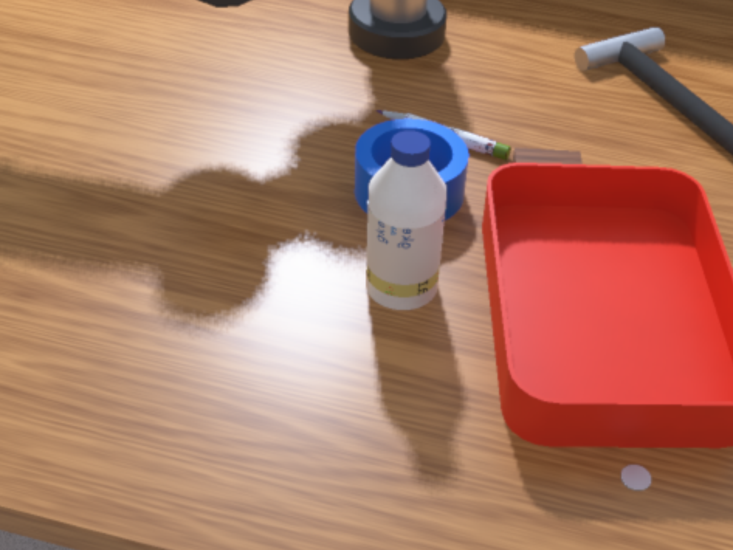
Of the hammer at <684, 101> and the bin at <617, 310>, which is a longer way from the camera?
A. the hammer B. the bin
A
How far does the camera sit from the bottle at <405, 225>?
A. 537 mm B. 846 mm C. 341 mm D. 1333 mm
B
What is the true 3D distance from the bottle at <405, 225> to the hammer at <684, 101>?
A. 227 mm B. 434 mm
B
How far is the spot at <682, 189> from me, looking through this camera?
A. 160 mm B. 985 mm C. 294 mm D. 538 mm
B
The spot at <284, 532> closer than 2000 mm to the lens?
A. No B. Yes
B
Depth estimate for the spot at <718, 324>, please.
A. 533 mm B. 902 mm
B
